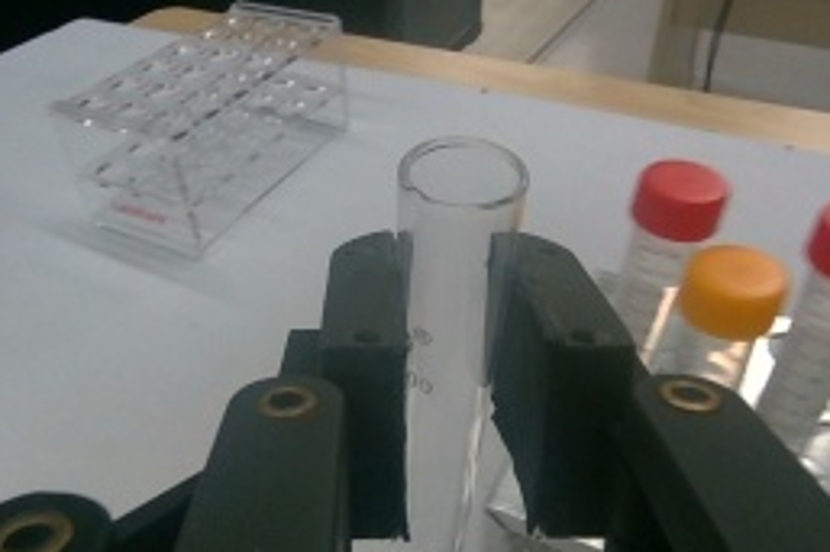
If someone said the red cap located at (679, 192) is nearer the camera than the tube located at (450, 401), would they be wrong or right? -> Wrong.
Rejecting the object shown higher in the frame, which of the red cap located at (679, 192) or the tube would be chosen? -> The tube.
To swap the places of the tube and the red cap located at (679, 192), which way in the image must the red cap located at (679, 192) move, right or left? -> Left.
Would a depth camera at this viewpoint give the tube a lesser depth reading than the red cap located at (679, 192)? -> Yes.
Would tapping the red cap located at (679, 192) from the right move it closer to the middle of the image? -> Yes.
